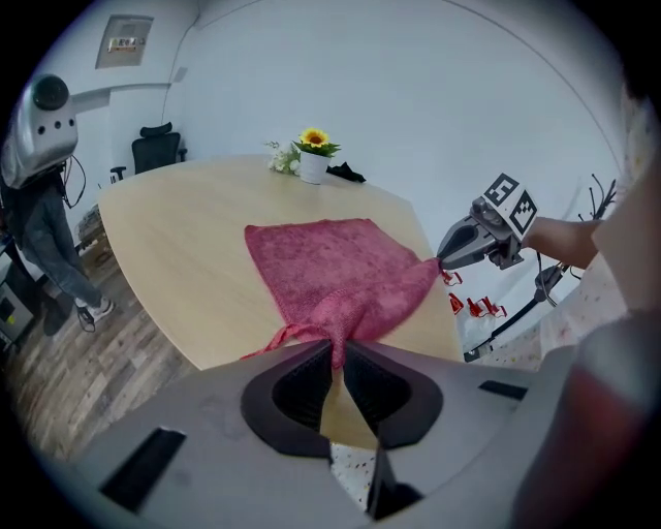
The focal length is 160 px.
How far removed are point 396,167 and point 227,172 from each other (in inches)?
32.08

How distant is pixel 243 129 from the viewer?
2.773 feet

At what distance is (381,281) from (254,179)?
17.87 inches

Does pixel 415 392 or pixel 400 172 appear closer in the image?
pixel 415 392

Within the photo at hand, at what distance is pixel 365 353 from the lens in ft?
0.281

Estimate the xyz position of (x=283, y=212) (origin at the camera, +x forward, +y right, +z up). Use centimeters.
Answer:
(28.3, -9.5, 10.0)

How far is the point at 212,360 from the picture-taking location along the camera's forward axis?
0.086 meters

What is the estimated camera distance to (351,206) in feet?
1.386

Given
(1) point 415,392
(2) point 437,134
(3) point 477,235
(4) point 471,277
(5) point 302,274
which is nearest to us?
(1) point 415,392

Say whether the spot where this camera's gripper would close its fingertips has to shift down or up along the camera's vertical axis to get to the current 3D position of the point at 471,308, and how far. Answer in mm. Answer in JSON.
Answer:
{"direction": "down", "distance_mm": 188}

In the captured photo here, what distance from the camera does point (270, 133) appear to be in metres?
0.832

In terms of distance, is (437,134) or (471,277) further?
(471,277)

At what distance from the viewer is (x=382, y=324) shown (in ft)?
0.488

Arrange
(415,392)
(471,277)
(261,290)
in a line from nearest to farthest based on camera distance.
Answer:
(415,392)
(261,290)
(471,277)

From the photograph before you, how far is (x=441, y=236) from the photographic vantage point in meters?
0.878

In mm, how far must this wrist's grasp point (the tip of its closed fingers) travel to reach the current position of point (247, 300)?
93

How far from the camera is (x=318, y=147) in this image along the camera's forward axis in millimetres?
401

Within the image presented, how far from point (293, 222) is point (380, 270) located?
6.53 inches

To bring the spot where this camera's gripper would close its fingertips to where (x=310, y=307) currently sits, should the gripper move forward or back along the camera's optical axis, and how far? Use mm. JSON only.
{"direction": "forward", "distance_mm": 40}

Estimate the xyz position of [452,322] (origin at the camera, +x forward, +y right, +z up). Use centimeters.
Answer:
(18.4, 17.2, -8.4)

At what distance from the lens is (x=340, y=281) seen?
0.184 meters

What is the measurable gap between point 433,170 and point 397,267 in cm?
81.7

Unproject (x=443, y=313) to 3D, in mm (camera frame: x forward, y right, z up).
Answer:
(194, 160, -72)

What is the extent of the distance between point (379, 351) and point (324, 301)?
0.243 ft

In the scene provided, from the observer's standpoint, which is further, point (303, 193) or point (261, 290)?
point (303, 193)

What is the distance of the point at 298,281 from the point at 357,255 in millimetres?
108

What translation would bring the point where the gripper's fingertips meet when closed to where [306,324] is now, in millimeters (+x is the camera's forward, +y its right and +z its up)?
(22, -32, 0)
